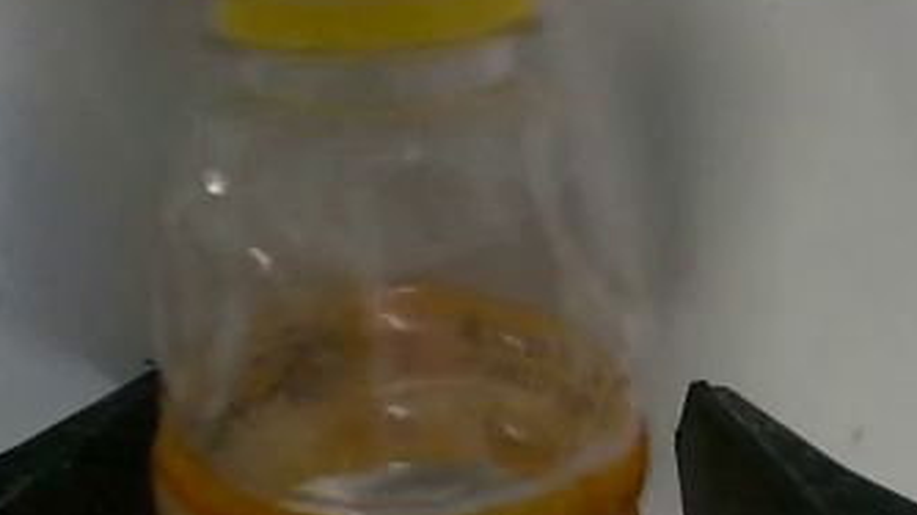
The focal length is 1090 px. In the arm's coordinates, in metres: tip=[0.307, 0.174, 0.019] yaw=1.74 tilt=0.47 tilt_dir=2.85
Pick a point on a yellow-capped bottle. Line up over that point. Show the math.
Yellow-capped bottle: pixel (400, 461)
Going straight down, the gripper lands at: (432, 401)
Error right in the image ≈ -0.009 m
Error up in the image ≈ 0.016 m, after correcting for the viewing angle (in raw pixels, the point is below the landing spot)
Image right, in the arm's axes = (cos(yaw), sin(yaw)) = (cos(1.74), sin(1.74)) = (-0.168, 0.986)
Image up, in the arm's axes = (-sin(yaw), cos(yaw)) = (-0.986, -0.168)
Move = error right × image right + error up × image up = -0.009 × (-0.168, 0.986) + 0.016 × (-0.986, -0.168) = (-0.014, -0.012) m
Goal = tip + move = (0.307, 0.174) + (-0.014, -0.012) = (0.293, 0.162) m
Length of the move = √((-0.014)² + (-0.012)²) = 0.018 m
Already lined up (within 0.02 m)? 0.018 < 0.02, so yes
